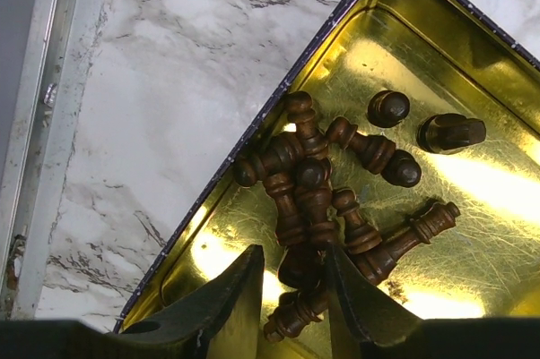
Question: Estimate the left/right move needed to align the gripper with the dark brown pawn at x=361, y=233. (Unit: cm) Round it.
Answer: 3cm to the right

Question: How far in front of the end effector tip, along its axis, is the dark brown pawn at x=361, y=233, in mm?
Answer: 15mm

